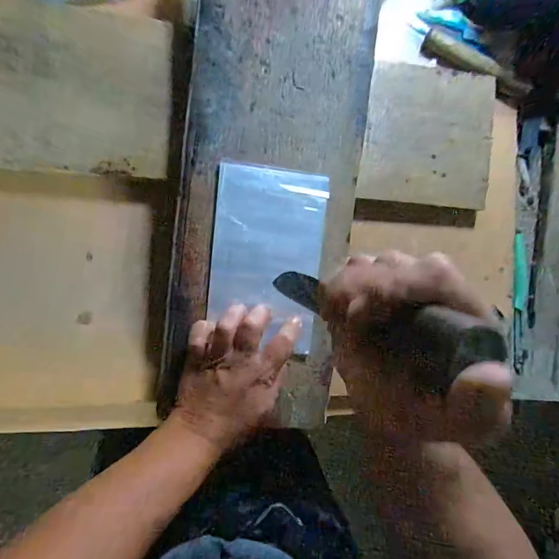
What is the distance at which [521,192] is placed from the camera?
1.732ft

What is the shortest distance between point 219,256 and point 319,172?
0.133m

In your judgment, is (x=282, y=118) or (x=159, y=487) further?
(x=282, y=118)

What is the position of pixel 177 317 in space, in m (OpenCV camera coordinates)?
(-0.103, 0.038, 0.381)

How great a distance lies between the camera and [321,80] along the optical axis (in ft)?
1.231

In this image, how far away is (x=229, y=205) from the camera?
14.66 inches

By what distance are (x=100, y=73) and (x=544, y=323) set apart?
2.003 ft

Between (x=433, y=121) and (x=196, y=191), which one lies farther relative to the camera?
(x=433, y=121)

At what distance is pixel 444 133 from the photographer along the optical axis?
443mm

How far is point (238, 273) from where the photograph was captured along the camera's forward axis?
381 mm

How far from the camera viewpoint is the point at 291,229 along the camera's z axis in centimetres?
38.4

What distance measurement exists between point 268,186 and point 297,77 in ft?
0.361

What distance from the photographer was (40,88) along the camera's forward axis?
0.358 m

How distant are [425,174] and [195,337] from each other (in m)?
0.317

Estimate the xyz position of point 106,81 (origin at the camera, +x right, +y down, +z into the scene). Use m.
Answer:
(-0.171, -0.196, 0.373)

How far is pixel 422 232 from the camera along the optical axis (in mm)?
473

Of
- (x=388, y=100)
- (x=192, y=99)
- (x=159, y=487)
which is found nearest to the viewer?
(x=159, y=487)

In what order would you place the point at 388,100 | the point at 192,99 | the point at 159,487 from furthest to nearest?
the point at 388,100
the point at 192,99
the point at 159,487

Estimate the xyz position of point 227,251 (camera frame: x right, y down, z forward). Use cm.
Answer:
(-5.2, -2.8, 37.8)

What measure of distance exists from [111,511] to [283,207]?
0.298 metres

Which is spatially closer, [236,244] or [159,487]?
[159,487]

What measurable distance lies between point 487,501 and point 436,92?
0.417 m

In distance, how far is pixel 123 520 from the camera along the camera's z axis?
0.286 meters
